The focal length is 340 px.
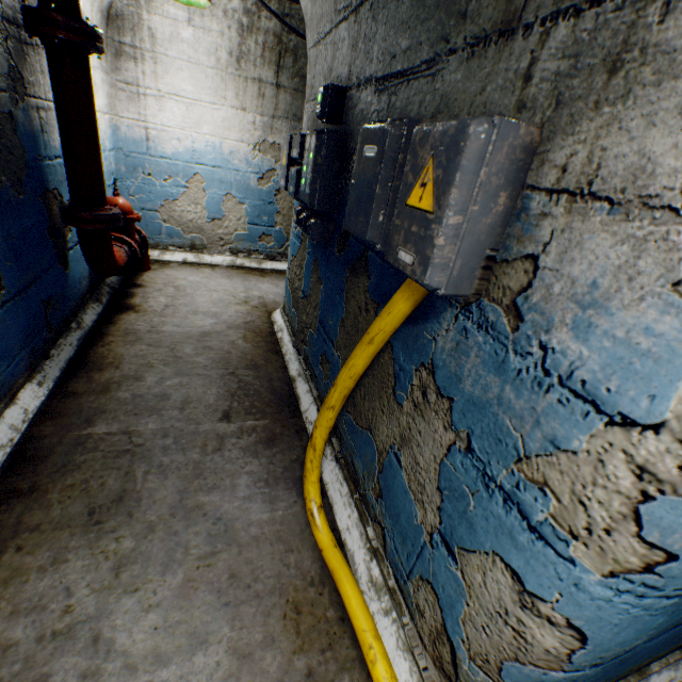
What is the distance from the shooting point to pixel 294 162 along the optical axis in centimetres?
249

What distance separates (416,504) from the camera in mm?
1197

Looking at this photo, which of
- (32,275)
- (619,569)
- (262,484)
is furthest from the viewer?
(32,275)

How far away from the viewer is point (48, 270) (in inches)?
89.8

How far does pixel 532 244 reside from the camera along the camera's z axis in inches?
30.3

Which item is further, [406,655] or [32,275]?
[32,275]

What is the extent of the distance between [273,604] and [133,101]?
4888mm

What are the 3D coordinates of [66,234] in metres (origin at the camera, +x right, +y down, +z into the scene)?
(-2.06, -0.80, 2.56)

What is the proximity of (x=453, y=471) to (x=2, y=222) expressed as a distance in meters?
2.45

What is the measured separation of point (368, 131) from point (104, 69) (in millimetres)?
3874

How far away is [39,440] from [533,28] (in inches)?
103

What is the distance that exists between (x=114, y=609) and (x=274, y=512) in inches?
26.9

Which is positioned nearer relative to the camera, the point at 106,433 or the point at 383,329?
the point at 383,329

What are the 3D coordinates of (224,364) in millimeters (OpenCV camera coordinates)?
(-938, 193, 2742)

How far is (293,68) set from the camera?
4043 mm

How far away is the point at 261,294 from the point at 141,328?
4.94 ft

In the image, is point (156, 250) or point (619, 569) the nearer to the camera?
point (619, 569)

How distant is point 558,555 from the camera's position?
2.37 ft

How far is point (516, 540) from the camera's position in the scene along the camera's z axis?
0.80 m

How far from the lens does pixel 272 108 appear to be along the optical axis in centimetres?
421

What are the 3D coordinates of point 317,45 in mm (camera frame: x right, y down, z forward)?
(-165, -2029, 2340)

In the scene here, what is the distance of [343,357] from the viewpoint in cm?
187

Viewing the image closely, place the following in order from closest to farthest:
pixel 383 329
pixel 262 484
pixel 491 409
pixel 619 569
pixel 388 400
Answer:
pixel 619 569 < pixel 491 409 < pixel 383 329 < pixel 388 400 < pixel 262 484
